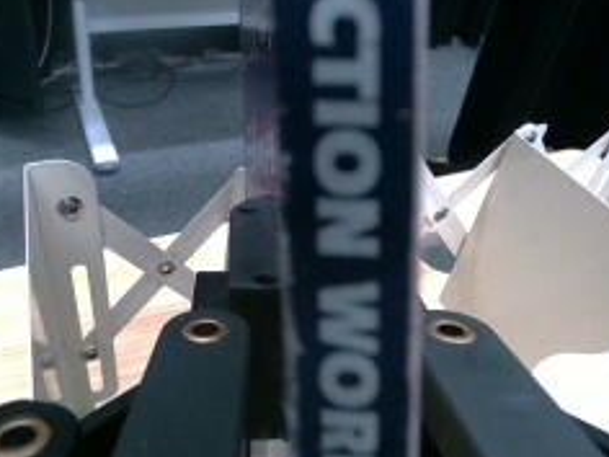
- Tell me the distance between the camera and the spot at pixel (9, 29).
a) 0.75 metres
b) 1.32 metres
- b
- Work out how far the spot at pixel (569, 37) is from the spot at pixel (81, 161).
a) 2.17 metres
b) 1.24 metres
c) 0.71 metres
- b
- Give me the range from the camera to the spot at pixel (68, 311).
a) 0.23 metres
b) 0.12 metres
- a
- What's the depth of the spot at pixel (486, 63) in this frame?
a) 1.38 metres
b) 14.35 metres
c) 3.01 metres
d) 6.58 metres
- a
- What depth does the camera see the spot at pixel (81, 161) at?
a) 0.71 metres
b) 1.50 metres
- b
- Taking depth into account, what's the distance between the spot at pixel (68, 311) and the spot at pixel (486, 63)?
a) 1.34 metres
b) 0.67 metres
- a
